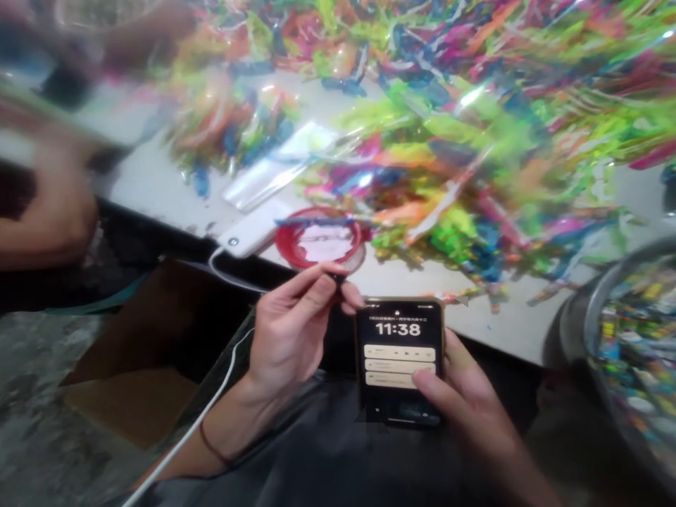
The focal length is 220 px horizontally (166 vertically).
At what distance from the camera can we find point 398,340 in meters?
0.198

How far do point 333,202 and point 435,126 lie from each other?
0.679 feet

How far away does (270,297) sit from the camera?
195 millimetres

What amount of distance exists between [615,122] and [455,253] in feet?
1.374

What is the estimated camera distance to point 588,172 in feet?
1.144

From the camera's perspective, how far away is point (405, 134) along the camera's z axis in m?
0.318

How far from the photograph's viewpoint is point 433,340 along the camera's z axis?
191 millimetres

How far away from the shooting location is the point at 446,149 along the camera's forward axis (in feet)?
0.897

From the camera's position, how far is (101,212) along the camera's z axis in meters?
0.554

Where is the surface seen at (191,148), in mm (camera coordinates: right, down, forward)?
(-303, -291, 479)

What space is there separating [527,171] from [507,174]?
0.034 m

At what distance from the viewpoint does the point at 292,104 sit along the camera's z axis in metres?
0.520

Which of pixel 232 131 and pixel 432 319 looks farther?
pixel 232 131

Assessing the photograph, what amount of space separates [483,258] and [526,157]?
0.189 m

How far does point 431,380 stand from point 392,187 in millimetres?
316

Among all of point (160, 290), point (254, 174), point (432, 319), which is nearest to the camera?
point (432, 319)

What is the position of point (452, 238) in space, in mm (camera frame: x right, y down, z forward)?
(167, -29, 316)

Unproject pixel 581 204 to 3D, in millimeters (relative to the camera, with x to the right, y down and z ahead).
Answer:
(400, -107, 349)

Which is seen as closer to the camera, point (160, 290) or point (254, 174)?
point (254, 174)

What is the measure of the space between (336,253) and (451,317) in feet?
0.733

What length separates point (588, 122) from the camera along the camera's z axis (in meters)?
0.366

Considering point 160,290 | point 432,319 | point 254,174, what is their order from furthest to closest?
1. point 160,290
2. point 254,174
3. point 432,319
